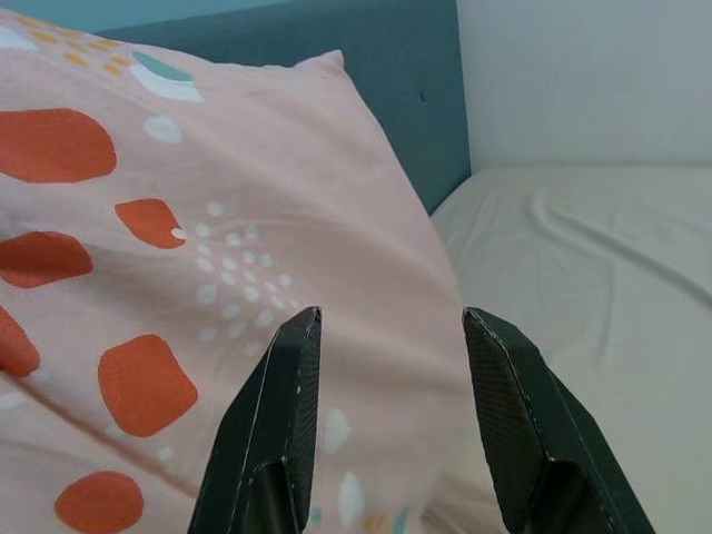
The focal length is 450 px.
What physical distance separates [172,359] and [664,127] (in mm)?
967

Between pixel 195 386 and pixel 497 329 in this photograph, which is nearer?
pixel 497 329

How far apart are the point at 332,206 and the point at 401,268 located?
6.5 centimetres

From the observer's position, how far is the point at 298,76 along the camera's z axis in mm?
360

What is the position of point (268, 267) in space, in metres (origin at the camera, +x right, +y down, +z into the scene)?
(-0.048, 0.003, 0.247)

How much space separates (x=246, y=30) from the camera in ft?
1.74

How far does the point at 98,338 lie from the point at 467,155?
959mm

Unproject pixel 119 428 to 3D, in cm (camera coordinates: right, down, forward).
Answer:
(-9.4, 6.6, 17.8)

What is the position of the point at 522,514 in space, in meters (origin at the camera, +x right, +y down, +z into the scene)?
(0.028, 0.043, 0.076)

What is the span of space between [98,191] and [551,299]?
0.62 m

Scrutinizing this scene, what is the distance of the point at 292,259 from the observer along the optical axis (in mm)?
258

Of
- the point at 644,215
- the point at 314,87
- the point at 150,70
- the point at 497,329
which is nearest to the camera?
the point at 497,329

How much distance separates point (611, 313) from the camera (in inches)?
23.85

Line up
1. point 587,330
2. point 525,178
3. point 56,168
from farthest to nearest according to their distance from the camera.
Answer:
point 525,178
point 587,330
point 56,168

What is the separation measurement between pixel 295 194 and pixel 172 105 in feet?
0.26

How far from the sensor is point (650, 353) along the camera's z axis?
0.54 meters

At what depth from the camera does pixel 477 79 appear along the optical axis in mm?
946

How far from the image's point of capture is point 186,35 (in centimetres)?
47.0

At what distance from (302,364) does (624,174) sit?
97.5 cm

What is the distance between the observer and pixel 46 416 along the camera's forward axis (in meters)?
0.16

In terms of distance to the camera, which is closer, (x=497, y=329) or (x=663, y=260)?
(x=497, y=329)

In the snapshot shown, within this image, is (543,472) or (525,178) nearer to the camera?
(543,472)

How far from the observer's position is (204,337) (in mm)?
203
